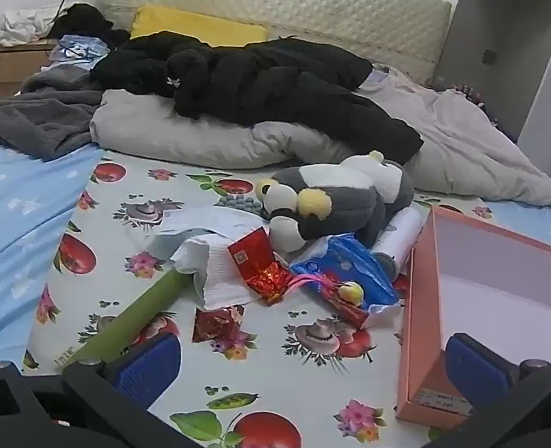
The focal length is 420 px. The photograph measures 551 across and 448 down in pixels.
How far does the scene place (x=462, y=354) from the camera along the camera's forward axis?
0.114m

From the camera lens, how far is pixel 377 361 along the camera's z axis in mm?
492

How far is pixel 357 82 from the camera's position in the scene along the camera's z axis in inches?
44.95

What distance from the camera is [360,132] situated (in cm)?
83.7

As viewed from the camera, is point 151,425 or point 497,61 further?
point 497,61

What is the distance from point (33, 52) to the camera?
149.6 centimetres

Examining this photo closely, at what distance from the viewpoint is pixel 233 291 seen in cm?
54.6

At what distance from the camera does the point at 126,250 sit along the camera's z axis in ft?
1.926

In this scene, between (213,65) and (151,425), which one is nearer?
(151,425)

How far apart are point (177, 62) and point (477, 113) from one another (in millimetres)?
1107

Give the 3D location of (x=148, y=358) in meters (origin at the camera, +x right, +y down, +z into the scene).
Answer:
(-0.037, 0.037, 0.110)

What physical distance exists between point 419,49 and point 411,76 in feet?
0.544

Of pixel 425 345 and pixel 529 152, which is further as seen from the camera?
pixel 529 152

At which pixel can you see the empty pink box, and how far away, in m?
[509,303], 0.631 m

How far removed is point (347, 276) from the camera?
0.572 m

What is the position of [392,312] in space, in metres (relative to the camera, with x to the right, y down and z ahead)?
(0.169, 0.128, 0.577)

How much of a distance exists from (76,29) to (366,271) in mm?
1776

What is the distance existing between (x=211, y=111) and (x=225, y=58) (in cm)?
12.6
